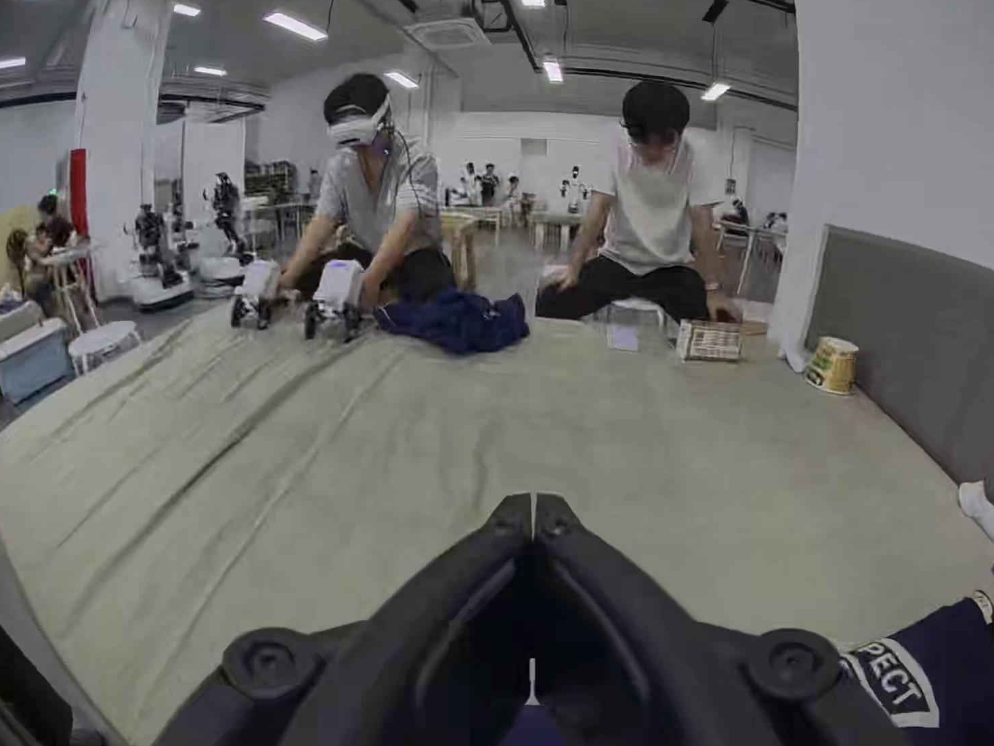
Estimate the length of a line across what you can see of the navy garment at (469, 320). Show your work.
Physical size ≈ 37.1 cm
Edges: (376, 320), (525, 320)
Apparent size = 525 − 376 = 149 px
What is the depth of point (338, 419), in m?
0.545
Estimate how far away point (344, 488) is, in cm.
41.3
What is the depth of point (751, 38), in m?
6.045
